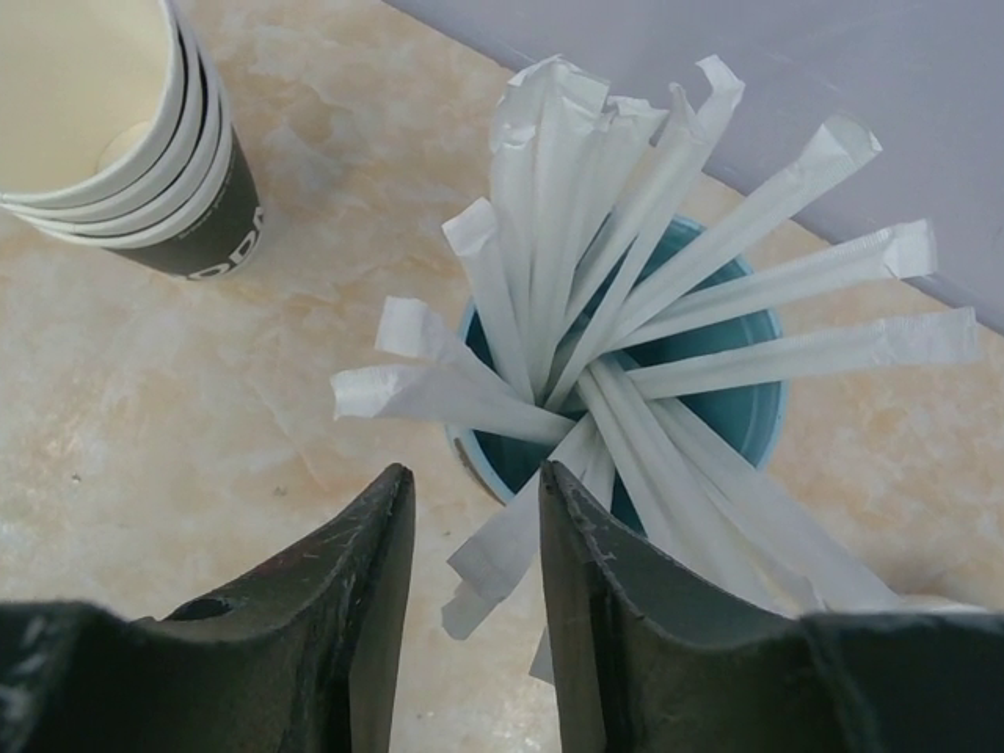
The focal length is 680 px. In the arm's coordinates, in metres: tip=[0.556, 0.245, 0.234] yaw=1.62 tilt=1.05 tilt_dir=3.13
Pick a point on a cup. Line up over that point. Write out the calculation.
Cup: pixel (741, 411)
Spot straight below the gripper: (443, 490)
Offset right in the image: about 0.094 m
Offset up in the image: about 0.024 m
Image right, in the arm's axes = (cos(yaw), sin(yaw)) = (cos(1.62), sin(1.62)) = (-0.049, 0.999)
Image up, in the arm's axes = (-sin(yaw), cos(yaw)) = (-0.999, -0.049)
Move = offset right * image right + offset up * image up = 0.094 * (-0.049, 0.999) + 0.024 * (-0.999, -0.049) = (-0.029, 0.093) m
New position = tip + move = (0.556, 0.245) + (-0.029, 0.093) = (0.527, 0.338) m
Distance to move = sqrt((-0.029)^2 + 0.093^2) = 0.097 m
Lined up before moving (within 0.02 m)? 0.097 >= 0.02, so no
